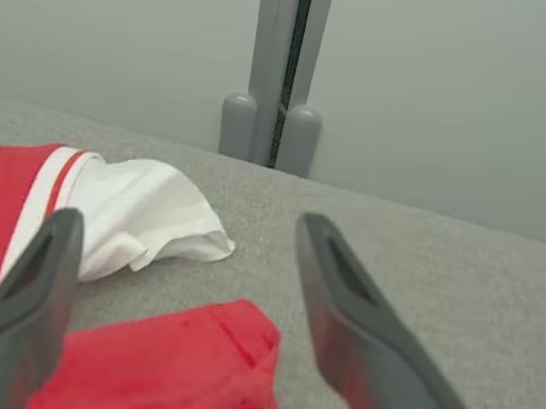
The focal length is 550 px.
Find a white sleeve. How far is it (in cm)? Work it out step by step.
Position in the image: (151, 219)
Edge pixels: (138, 159), (154, 259)
Size in pixels = √((154 - 138)² + (259 - 159)²) = 101 px
Physical size ≈ 4.5 cm
Depth = focal length · physical size / size in pixels = 550 · 4.5 / 101 = 24.5 cm
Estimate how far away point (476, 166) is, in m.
0.553
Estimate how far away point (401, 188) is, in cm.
60.3
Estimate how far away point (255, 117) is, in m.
0.605
